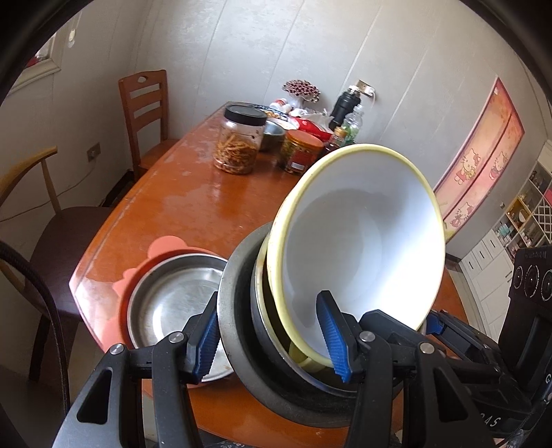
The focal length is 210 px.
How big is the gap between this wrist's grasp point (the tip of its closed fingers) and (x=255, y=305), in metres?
0.04

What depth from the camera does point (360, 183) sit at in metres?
0.11

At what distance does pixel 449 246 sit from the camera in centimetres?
203.6

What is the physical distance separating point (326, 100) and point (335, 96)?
60 mm

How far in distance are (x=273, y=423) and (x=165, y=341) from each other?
7.30 inches

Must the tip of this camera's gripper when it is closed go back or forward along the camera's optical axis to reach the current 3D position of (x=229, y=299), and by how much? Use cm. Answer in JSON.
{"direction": "back", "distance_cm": 2.8}

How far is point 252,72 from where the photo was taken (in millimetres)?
900

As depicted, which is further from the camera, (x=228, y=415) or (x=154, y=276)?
(x=154, y=276)

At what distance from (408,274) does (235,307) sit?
0.363 feet

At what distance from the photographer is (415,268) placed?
0.381 ft

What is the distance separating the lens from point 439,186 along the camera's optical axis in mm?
1405

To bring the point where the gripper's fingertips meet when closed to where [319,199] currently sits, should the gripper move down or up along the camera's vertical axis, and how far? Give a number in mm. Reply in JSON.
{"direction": "up", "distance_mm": 58}

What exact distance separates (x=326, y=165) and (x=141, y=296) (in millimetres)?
217

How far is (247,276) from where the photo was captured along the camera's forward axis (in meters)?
0.11

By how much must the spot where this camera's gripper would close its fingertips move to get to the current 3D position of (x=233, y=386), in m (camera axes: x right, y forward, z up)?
(-0.042, 0.053, -0.120)

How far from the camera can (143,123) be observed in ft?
2.71

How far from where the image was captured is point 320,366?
0.09 metres

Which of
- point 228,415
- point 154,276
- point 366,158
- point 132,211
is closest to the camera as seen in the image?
point 366,158

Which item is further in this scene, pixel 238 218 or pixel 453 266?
pixel 453 266

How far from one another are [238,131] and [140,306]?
0.35 metres

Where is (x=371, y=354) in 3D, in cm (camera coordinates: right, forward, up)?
(3.7, 6.6, -4.3)

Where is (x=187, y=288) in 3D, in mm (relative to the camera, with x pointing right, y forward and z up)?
(-97, 222, -54)

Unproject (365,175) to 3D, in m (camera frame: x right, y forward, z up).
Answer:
(0.052, 0.108, 0.037)

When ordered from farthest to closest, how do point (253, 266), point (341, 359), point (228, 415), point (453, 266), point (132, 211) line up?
1. point (453, 266)
2. point (132, 211)
3. point (228, 415)
4. point (253, 266)
5. point (341, 359)

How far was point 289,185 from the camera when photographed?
0.49 meters

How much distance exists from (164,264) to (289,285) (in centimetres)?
16.2
